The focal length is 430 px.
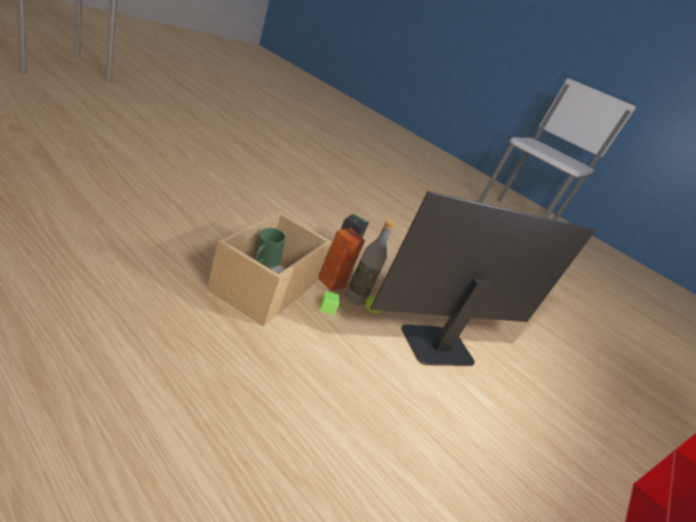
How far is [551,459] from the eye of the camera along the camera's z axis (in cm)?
115.6

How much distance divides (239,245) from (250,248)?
0.072m

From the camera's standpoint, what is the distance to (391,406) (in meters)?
1.112

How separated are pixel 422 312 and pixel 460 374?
0.236 meters

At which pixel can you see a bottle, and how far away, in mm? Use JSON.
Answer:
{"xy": [369, 267], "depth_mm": 1351}

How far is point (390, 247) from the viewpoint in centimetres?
185.7

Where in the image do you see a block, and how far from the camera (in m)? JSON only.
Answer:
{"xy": [329, 303], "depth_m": 1.315}

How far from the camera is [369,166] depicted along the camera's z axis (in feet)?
8.746

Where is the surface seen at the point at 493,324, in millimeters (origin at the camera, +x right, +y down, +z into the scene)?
(548, 240, 1628)

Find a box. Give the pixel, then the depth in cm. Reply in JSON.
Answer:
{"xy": [341, 258], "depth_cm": 138.0}

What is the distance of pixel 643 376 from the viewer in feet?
5.594

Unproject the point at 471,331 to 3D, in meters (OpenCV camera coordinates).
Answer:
(0.436, 0.251, 1.534)

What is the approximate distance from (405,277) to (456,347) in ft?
1.296

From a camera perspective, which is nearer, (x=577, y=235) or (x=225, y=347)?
(x=225, y=347)

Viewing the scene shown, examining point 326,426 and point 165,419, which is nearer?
point 165,419

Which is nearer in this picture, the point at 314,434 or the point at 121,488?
the point at 121,488

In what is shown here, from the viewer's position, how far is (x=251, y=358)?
1081 millimetres

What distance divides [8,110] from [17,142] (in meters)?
0.276

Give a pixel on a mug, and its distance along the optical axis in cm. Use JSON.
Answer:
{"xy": [270, 250], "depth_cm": 127.3}

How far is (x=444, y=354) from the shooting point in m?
1.354

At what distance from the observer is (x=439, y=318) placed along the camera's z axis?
60.33 inches
